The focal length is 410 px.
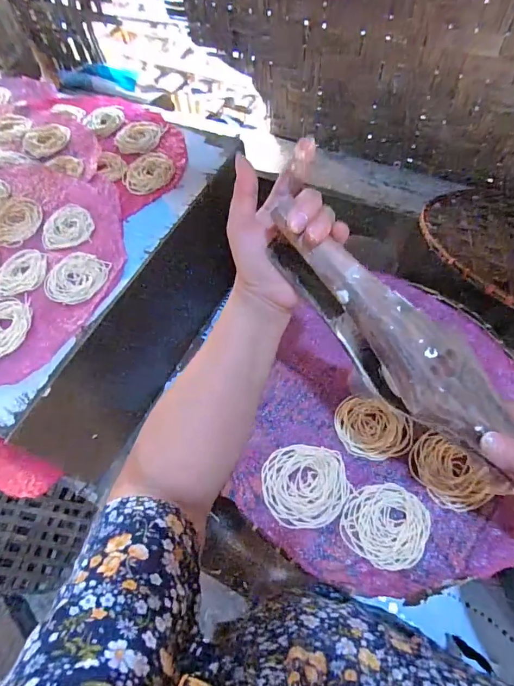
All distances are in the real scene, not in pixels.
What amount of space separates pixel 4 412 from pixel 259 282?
308mm

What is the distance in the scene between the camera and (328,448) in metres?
0.423

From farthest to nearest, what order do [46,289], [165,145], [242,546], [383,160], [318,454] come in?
[383,160] → [165,145] → [242,546] → [46,289] → [318,454]

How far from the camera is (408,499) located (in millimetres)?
389

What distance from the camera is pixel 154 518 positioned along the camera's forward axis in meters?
0.279

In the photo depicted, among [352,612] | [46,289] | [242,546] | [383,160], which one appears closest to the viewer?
[352,612]

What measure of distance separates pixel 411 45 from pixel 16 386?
70.1 centimetres

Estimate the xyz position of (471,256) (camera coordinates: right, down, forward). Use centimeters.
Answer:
(27.4, -11.1, 52.6)

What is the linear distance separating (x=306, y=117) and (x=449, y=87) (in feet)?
0.864

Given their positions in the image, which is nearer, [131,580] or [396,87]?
[131,580]

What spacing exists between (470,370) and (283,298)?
6.11 inches

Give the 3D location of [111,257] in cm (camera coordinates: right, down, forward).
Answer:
(-18.7, -11.0, 52.9)

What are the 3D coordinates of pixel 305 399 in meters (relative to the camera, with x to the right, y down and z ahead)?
(0.053, 0.062, 0.453)

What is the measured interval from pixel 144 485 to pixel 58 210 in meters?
0.427

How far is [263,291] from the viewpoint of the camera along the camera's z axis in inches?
13.76

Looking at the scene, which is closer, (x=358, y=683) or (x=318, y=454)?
(x=358, y=683)

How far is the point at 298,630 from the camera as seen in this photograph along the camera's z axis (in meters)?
0.285

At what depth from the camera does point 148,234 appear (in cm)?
55.1

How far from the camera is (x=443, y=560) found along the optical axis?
14.30 inches

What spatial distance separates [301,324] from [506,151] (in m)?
0.489

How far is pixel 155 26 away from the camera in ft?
3.415

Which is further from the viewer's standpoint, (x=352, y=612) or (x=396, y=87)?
(x=396, y=87)

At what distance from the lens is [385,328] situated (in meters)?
0.291
